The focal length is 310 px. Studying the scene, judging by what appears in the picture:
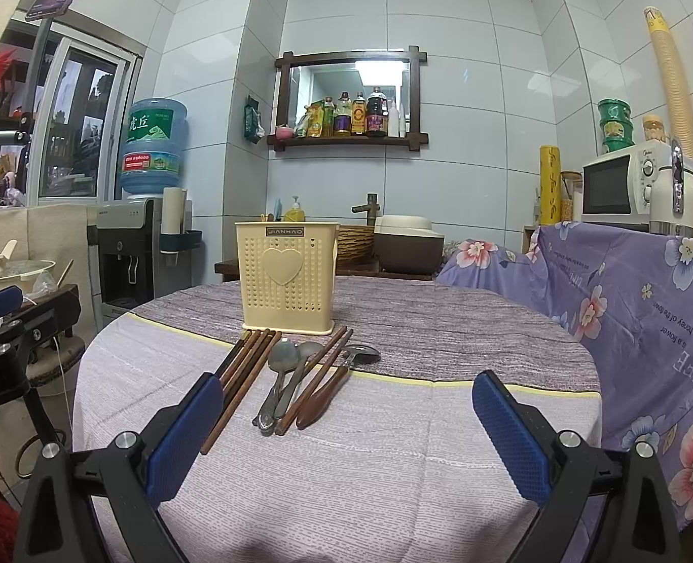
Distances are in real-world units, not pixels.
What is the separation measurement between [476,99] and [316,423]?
5.171 ft

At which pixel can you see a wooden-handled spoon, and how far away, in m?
(342,379), 0.308 m

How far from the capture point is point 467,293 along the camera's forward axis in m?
0.684

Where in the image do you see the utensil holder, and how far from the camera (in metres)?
[289,276], 0.416 metres

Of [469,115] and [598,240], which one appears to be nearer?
[598,240]

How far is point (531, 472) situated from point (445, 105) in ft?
5.177

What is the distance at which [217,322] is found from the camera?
457mm

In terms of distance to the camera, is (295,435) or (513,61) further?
(513,61)

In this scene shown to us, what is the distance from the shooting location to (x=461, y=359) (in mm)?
354

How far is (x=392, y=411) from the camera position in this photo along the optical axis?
0.816 ft

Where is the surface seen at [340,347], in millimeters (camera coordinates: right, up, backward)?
(-8, -82, -380)

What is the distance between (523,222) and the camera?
1.314m

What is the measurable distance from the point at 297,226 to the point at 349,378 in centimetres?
20.4

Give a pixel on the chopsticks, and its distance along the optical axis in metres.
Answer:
(245, 373), 0.303 metres

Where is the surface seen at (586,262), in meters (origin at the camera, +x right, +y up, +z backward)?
(0.731, 0.061, -0.742)

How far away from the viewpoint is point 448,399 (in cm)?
26.2

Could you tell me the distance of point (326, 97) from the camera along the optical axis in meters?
1.383

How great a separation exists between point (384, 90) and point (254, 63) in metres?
0.645

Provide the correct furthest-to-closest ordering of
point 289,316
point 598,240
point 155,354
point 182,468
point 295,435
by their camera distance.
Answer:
point 598,240 > point 289,316 > point 155,354 > point 295,435 > point 182,468

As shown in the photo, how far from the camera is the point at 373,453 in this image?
0.635ft
